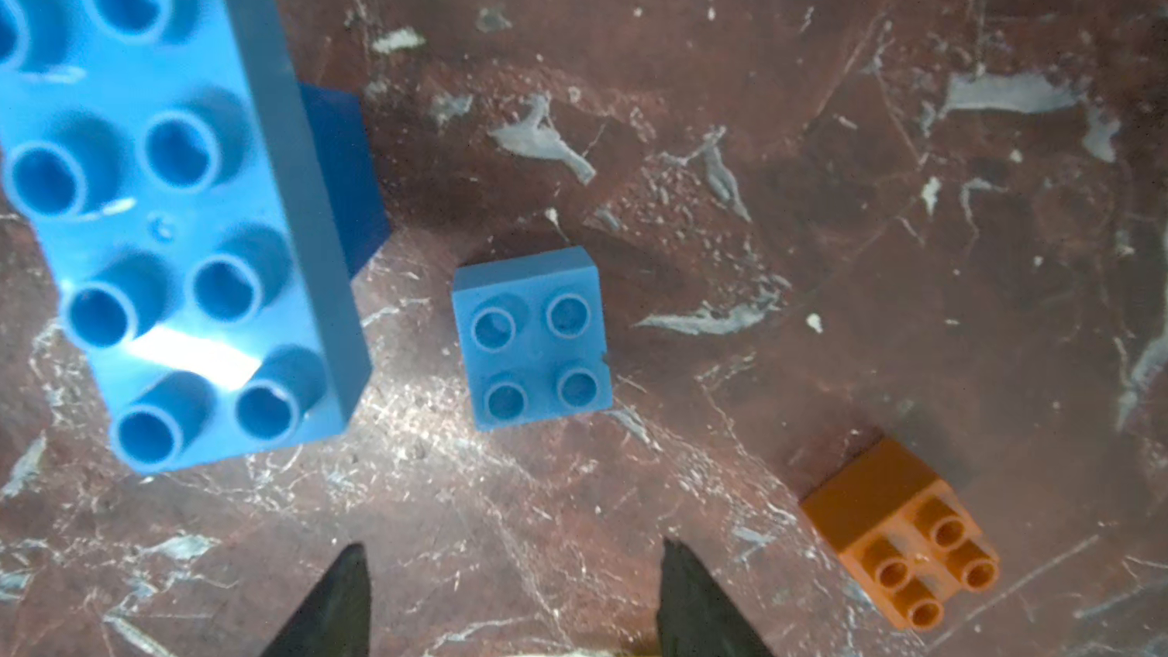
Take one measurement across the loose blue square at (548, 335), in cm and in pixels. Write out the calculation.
Physical size ~ 3.2 cm
Edge pixels: (461, 351), (604, 325)
Size in pixels = sqrt((604 - 461)**2 + (351 - 325)**2) = 145 px
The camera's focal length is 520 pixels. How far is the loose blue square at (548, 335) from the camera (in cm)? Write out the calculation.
Distance = focal length * physical size / size in pixels = 520 * 3.2 / 145 = 11.5 cm
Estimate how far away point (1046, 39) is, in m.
0.124
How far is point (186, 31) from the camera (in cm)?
6.1
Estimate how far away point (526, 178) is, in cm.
12.6
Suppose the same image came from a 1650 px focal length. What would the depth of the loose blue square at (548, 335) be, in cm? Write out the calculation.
Distance = focal length * physical size / size in pixels = 1650 * 3.2 / 145 = 36.4 cm
